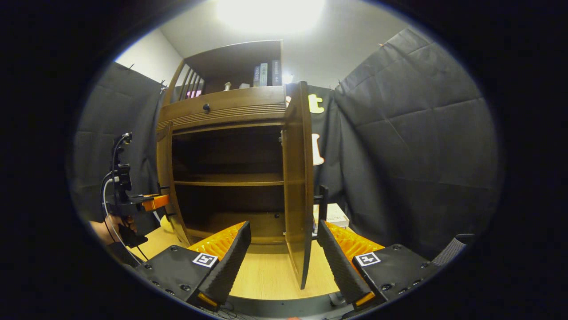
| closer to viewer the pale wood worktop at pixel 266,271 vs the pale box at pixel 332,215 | the pale wood worktop |
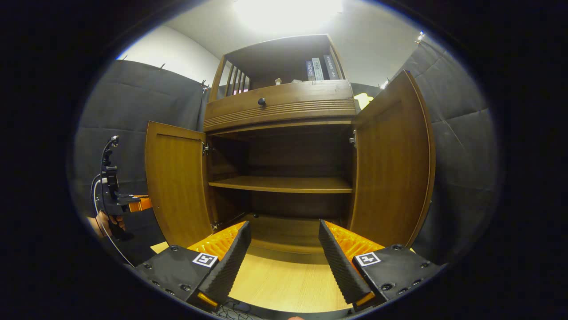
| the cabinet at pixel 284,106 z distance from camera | 415 millimetres |
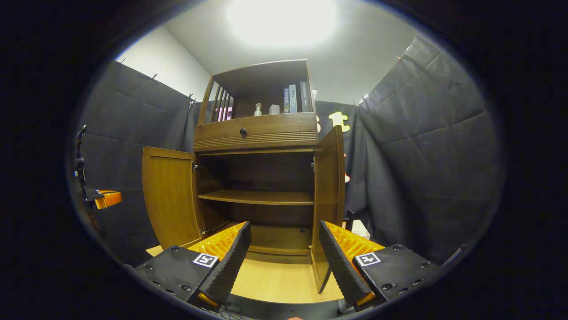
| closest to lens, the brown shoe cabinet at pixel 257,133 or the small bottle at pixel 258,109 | the brown shoe cabinet |
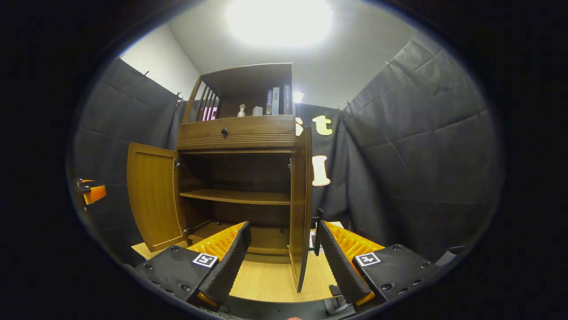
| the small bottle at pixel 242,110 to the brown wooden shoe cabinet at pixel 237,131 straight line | 360 millimetres |
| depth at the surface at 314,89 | 1541 millimetres |
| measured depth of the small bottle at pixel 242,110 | 817 millimetres |
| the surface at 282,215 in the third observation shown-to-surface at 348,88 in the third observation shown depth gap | 619 millimetres |
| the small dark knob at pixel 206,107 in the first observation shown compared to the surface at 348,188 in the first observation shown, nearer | the small dark knob at pixel 206,107 in the first observation shown |
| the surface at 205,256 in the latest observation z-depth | 66 millimetres |
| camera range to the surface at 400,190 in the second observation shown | 142 millimetres |
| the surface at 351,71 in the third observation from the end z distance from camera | 1114 millimetres |
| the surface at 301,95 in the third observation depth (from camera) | 672 millimetres |
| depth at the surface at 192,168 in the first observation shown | 704 millimetres |
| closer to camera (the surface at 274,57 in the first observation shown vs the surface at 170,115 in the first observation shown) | the surface at 170,115 in the first observation shown |
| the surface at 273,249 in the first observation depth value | 530 millimetres |
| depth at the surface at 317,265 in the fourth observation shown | 518 millimetres |
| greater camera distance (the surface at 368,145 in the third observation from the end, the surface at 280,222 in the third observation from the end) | the surface at 280,222 in the third observation from the end |
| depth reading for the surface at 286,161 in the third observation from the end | 742 millimetres |
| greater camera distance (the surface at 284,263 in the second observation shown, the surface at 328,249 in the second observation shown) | the surface at 284,263 in the second observation shown |
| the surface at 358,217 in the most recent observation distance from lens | 927 millimetres |
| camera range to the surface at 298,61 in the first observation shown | 1320 millimetres |
